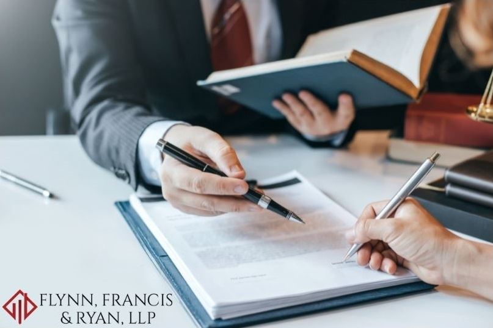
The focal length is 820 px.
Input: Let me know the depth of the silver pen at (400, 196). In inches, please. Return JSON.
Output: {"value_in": 26.2}
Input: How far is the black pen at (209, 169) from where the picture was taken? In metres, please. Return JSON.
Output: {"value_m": 0.714}
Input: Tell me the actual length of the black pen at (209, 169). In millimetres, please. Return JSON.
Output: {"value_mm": 146}
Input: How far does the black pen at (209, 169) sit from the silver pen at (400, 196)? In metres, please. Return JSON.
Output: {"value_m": 0.167}
